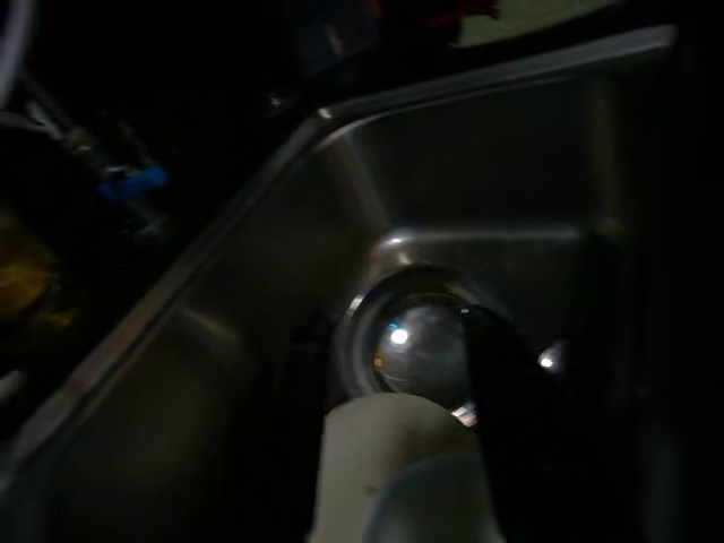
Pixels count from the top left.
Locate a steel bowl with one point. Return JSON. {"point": [413, 339]}
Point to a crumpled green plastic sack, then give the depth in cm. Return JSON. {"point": null, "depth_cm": null}
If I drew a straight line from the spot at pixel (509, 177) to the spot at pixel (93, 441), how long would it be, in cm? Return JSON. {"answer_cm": 44.7}
